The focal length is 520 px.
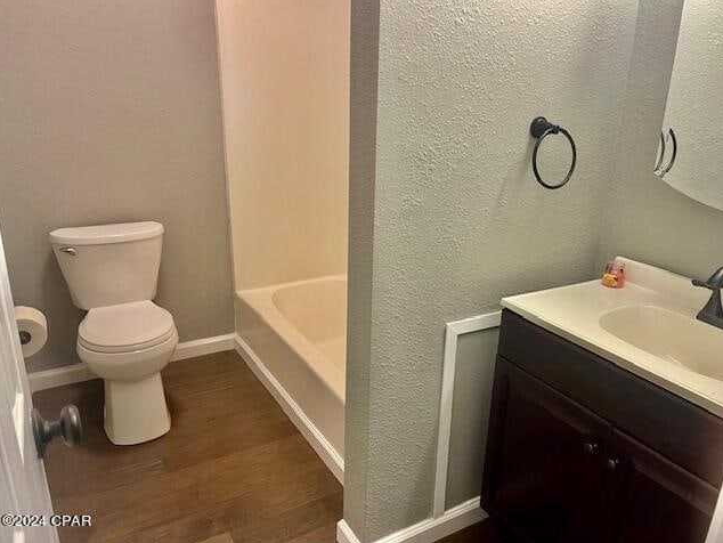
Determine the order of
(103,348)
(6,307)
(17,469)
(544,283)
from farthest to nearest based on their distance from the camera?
(103,348), (544,283), (6,307), (17,469)

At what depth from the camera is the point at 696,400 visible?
3.38ft

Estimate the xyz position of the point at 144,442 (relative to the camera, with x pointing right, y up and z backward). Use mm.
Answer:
(-893, -700, -2125)

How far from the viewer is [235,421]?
228 cm

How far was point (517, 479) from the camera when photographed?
1517 mm

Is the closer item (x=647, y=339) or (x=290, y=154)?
(x=647, y=339)

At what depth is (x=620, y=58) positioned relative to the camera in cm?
154

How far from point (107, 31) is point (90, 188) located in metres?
0.69

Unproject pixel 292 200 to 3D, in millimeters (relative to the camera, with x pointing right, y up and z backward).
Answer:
(-377, 389, -2822)

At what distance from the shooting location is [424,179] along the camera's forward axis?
1291mm

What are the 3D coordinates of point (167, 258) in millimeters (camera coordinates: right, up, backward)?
(-990, 67, -2633)

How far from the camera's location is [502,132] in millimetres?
1377

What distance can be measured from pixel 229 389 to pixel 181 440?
1.39ft

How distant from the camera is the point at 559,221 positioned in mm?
1604

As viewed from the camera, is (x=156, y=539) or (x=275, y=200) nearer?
(x=156, y=539)

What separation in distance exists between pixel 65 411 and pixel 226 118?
2.08 metres

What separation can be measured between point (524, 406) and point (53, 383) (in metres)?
2.22

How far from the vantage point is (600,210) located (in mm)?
1697

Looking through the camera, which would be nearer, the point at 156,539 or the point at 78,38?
the point at 156,539

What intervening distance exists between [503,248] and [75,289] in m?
1.83

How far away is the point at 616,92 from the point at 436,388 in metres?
1.05

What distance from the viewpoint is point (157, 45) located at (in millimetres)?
2350

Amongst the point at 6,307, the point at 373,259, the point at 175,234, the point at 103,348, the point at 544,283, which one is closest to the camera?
the point at 6,307
